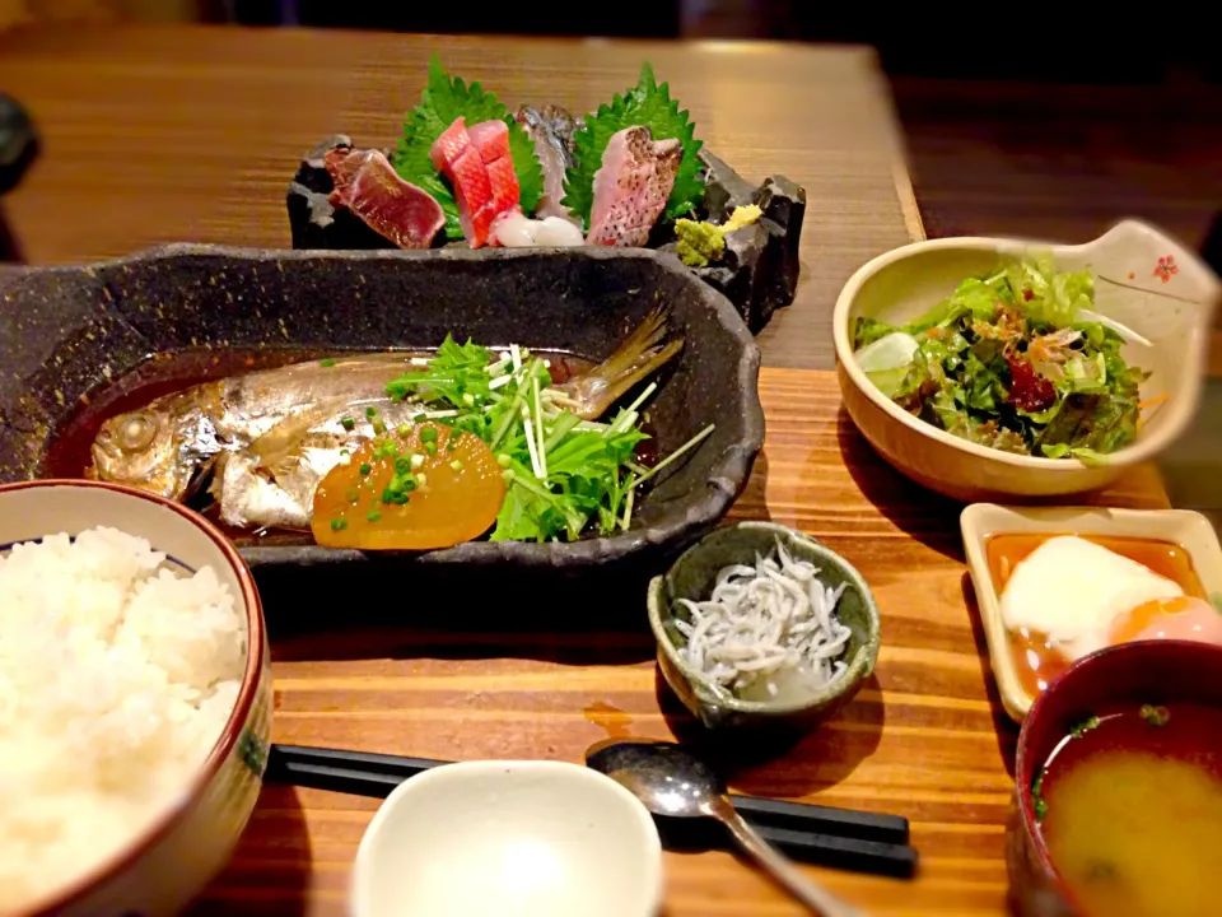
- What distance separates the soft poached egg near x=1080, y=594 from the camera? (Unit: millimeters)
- roughly 409 mm
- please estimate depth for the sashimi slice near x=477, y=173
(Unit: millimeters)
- roughly 570 mm
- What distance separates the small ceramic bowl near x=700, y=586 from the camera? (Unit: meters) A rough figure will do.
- roughly 0.42 m
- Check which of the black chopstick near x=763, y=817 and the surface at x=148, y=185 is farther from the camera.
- the surface at x=148, y=185
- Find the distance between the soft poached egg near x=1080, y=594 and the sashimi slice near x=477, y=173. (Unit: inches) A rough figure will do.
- roughly 12 in
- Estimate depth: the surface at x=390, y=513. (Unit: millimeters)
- roughly 435 mm
